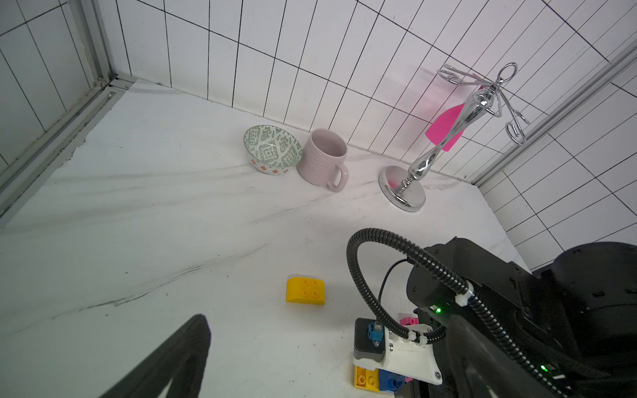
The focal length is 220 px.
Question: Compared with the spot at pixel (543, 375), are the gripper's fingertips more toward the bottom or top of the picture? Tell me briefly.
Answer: The gripper's fingertips are nearer the top of the picture than the spot at pixel (543, 375).

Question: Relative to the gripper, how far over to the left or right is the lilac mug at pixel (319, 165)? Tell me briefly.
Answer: Something like 20 millimetres to the left.

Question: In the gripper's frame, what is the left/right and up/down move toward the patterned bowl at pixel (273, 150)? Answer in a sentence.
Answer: The gripper should go 120 millimetres to the left and 39 millimetres down.

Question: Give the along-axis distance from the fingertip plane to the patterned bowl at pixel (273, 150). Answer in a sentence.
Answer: That'd be 411 millimetres.

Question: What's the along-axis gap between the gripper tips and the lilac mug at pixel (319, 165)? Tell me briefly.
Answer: About 386 millimetres.

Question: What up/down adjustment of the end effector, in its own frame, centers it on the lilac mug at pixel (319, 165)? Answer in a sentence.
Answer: The TCP, moving up or down in the gripper frame to center on the lilac mug at pixel (319, 165), needs to go 62 millimetres down.

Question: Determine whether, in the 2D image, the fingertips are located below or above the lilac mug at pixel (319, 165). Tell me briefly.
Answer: In the 2D image, the fingertips are below the lilac mug at pixel (319, 165).

